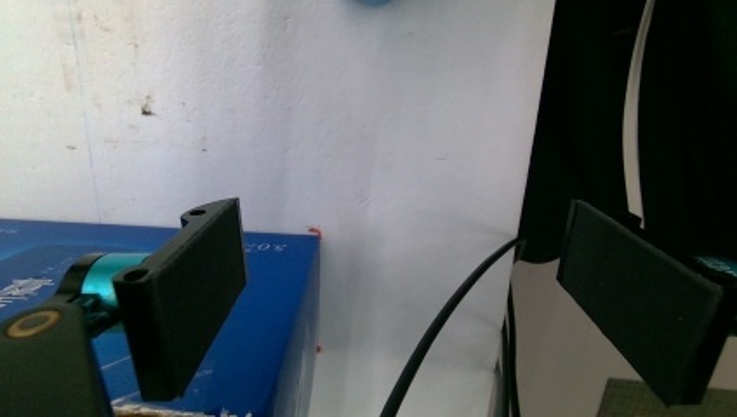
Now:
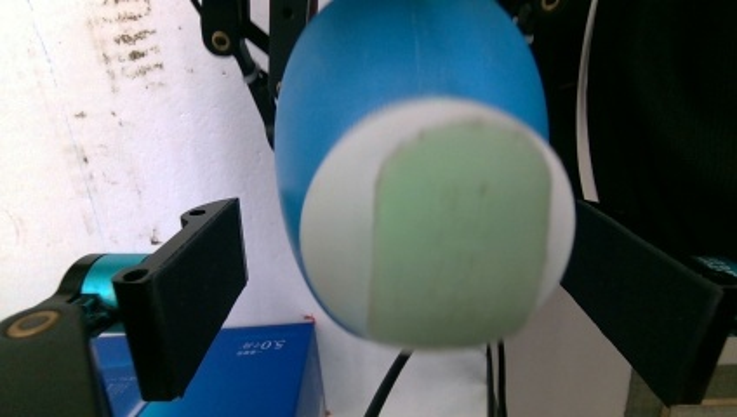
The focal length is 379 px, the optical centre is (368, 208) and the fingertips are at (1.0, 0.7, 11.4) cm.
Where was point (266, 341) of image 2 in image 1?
[264, 243]
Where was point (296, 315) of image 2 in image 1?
[300, 225]
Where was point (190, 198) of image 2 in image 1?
[196, 63]
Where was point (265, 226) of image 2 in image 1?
[281, 109]
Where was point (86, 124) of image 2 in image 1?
out of view
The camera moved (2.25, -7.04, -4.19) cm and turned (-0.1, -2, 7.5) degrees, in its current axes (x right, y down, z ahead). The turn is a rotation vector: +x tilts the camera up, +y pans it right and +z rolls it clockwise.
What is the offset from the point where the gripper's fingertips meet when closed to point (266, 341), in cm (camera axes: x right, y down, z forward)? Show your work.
Same point in image 1: (264, 243)
Lens distortion: small
Corrected for the turn = (264, 243) rotated by (0.1, 2, -7.5) degrees = (283, 254)
Parallax in y = 254 - 341 = -87 px
Pixels from centre = 254 - 208 = 46 px
Depth = (focal length * move down - pixels from centre * move ahead) / parallax = (379 * (-7.04) - 46 * (-4.19)) / (-87) = (-2668.16 - (-192.74)) / (-87) = -2475.42 / (-87) = 28.5 cm
Right of the camera = (x - centre x) * depth / focal length = (266 - 368) * 28.5 / 379 = -7.7 cm
Down from the camera = (y - centre y) * depth / focal length = (341 - 208) * 28.5 / 379 = 10.0 cm
Offset = (right, down, depth) - fingertips = (-7.7, 10.0, 28.5) - (1.0, 0.7, 11.4) = (-8.7, 9.3, 17.1) cm
Is that point where the fingertips would close? no
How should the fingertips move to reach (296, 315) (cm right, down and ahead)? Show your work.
Same point in image 1: (300, 225)
Lens distortion: small
Corrected for the turn = (300, 225) rotated by (0.1, 2, -7.5) degrees = (316, 232)
Parallax in y = 232 - 315 = -83 px
Pixels from centre = 232 - 208 = 24 px
Depth = (focal length * move down - pixels from centre * move ahead) / parallax = (379 * (-7.04) - 24 * (-4.19)) / (-83) = (-2668.16 - (-100.56)) / (-83) = -2567.6 / (-83) = 30.9 cm
Right of the camera = (x - centre x) * depth / focal length = (296 - 368) * 30.9 / 379 = -5.9 cm
Down from the camera = (y - centre y) * depth / focal length = (315 - 208) * 30.9 / 379 = 8.7 cm
Offset = (right, down, depth) - fingertips = (-5.9, 8.7, 30.9) - (1.0, 0.7, 11.4) = (-6.9, 8.0, 19.5) cm
Is that point where the fingertips would close? no
